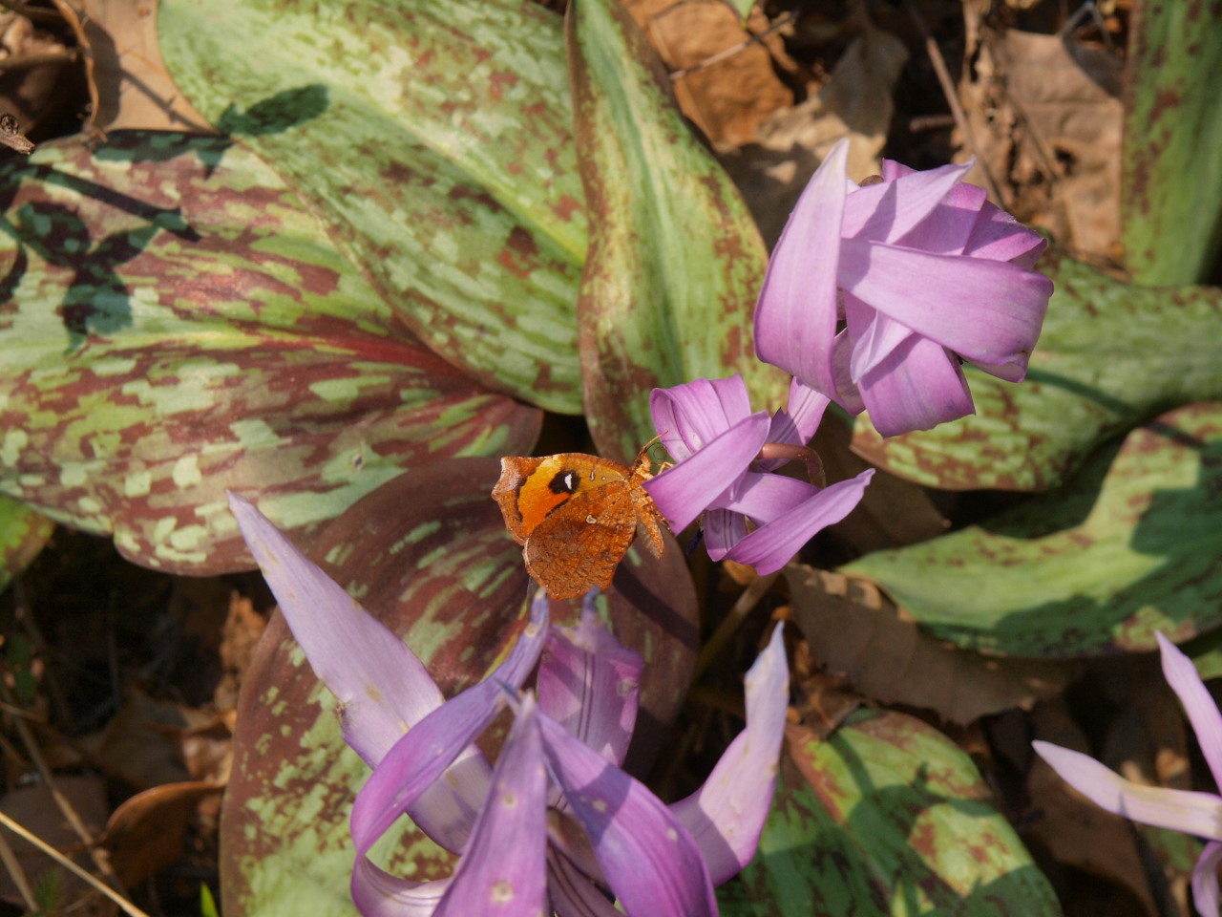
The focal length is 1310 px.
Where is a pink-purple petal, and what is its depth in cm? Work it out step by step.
Location: (444, 756)
Edges: (361, 856), (546, 602)
Size in the image = √((546 - 361)² + (856 - 602)²) = 314 px
True size ≈ 4.0 cm
Depth = focal length × true size / size in the image = 1310 × 4.0 / 314 = 16.7 cm
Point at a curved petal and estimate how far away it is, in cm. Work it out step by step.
Location: (341, 641)
Edges: (231, 494), (405, 729)
Size in the image = √((405 - 231)² + (729 - 494)²) = 292 px
True size ≈ 4.0 cm
Depth = focal length × true size / size in the image = 1310 × 4.0 / 292 = 17.9 cm
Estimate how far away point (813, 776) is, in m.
0.28
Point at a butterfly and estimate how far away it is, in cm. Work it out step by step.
Location: (577, 518)
Edges: (493, 498), (662, 529)
Size in the image = √((662 - 493)² + (529 - 498)²) = 172 px
True size ≈ 2.7 cm
Depth = focal length × true size / size in the image = 1310 × 2.7 / 172 = 20.6 cm
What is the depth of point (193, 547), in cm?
28.1
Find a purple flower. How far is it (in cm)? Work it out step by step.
Location: (899, 292)
Edges: (760, 292), (1048, 295)
Size in the image = √((1048 - 760)² + (295 - 292)²) = 288 px
True size ≈ 3.8 cm
Depth = focal length × true size / size in the image = 1310 × 3.8 / 288 = 17.3 cm
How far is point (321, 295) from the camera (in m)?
0.30
